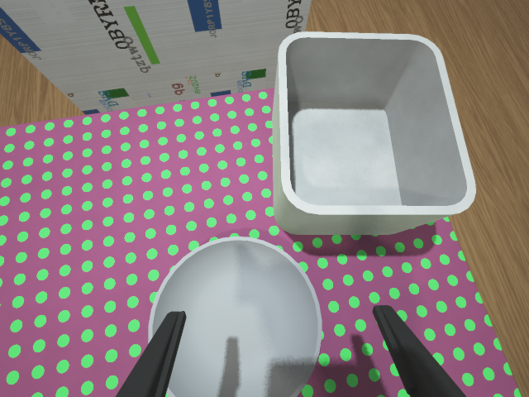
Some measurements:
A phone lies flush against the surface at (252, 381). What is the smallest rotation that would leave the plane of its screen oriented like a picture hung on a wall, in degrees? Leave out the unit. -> 57
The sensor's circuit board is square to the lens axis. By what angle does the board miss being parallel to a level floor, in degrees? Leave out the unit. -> 17
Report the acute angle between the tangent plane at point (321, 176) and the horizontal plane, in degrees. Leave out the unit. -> 0
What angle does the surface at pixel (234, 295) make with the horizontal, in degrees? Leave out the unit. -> 0
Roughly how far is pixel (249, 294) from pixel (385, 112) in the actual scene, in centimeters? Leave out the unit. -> 22.7
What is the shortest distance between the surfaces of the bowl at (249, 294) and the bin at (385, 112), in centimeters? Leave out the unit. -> 1.9
